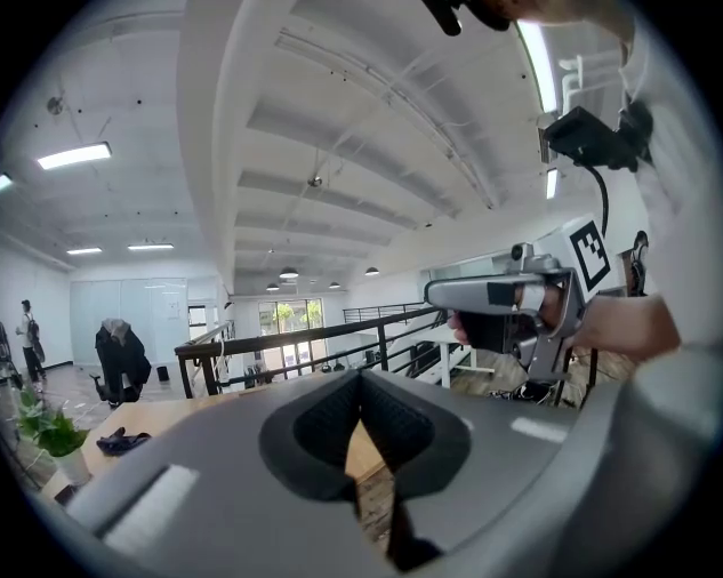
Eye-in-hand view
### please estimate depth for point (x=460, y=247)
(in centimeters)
About 426 cm from the camera.

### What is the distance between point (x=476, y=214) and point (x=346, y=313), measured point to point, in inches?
They're about 202 in apart.

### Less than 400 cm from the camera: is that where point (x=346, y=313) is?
no

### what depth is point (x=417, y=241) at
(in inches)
Roughly 204 in from the viewpoint.

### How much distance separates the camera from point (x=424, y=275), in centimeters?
I'd estimate 543 cm.

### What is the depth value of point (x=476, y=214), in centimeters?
Point (x=476, y=214) sits about 387 cm away.

